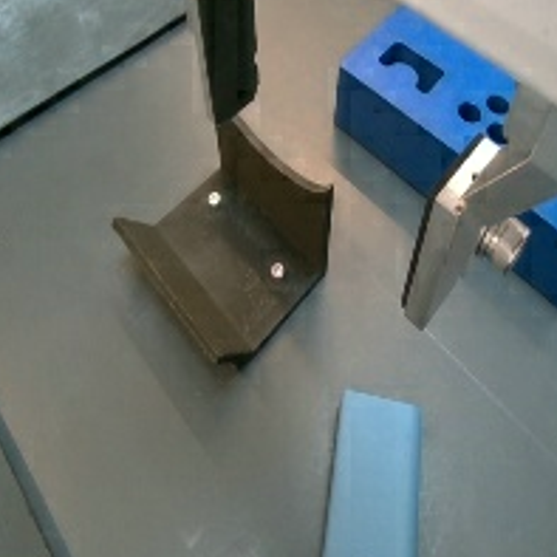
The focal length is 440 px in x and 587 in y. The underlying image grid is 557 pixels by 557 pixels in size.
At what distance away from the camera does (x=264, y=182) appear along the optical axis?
0.336 metres

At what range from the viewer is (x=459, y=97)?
1.156 feet

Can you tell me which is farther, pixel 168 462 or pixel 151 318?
pixel 151 318

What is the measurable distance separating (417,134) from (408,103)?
0.070 ft

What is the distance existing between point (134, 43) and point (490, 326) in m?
0.398

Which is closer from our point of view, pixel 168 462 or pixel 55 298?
pixel 168 462

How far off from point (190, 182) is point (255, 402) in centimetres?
16.5

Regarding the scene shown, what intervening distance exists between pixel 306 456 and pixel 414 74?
0.820 ft

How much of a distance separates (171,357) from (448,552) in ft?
0.664

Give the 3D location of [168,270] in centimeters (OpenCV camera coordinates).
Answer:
(-7.8, -0.5, 31.7)

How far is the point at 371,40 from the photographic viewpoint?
0.387m

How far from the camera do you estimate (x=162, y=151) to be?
40.4 cm

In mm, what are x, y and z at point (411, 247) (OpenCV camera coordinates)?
(107, -19, 352)

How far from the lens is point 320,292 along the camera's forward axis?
33.6 cm

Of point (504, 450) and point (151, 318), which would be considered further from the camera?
point (151, 318)

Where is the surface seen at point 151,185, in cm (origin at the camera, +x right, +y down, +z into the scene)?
(-11.0, -6.1, 38.7)

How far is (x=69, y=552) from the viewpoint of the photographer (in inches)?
10.40

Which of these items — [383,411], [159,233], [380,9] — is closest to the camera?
[383,411]

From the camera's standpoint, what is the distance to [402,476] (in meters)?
0.257

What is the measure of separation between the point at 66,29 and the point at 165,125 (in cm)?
12.5

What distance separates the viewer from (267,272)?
336mm

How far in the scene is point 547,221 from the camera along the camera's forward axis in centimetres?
29.7

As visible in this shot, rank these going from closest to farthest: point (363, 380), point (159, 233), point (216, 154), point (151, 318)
1. point (363, 380)
2. point (151, 318)
3. point (159, 233)
4. point (216, 154)
